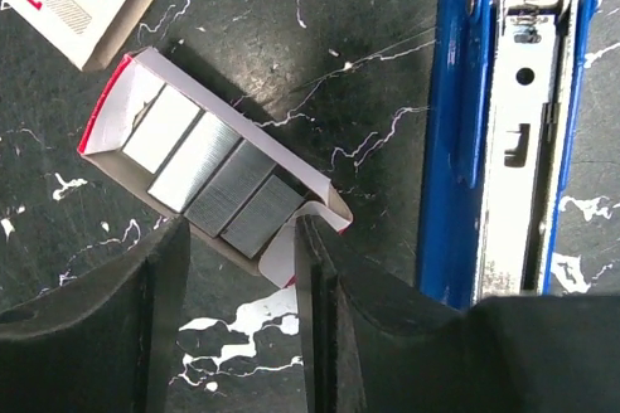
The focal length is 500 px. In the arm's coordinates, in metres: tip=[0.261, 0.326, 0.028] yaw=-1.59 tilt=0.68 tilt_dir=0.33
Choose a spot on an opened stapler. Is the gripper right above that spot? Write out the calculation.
Opened stapler: at (521, 113)
Spot straight below the gripper: (246, 219)
Offset right in the image ~ 0.069 m
Offset up in the image ~ 0.038 m
Image right, in the arm's axes = (cos(yaw), sin(yaw)) = (cos(-1.59), sin(-1.59)) = (-0.019, -1.000)
Image up, in the arm's axes = (-sin(yaw), cos(yaw)) = (1.000, -0.019)
Move = offset right * image right + offset up * image up = 0.069 * (-0.019, -1.000) + 0.038 * (1.000, -0.019) = (0.037, -0.070) m
Goal = tip + move = (0.261, 0.326) + (0.037, -0.070) = (0.298, 0.256) m
Length of the move = sqrt(0.037**2 + (-0.070)**2) = 0.079 m
Lined up (within 0.02 m)? 0.079 >= 0.02, so no
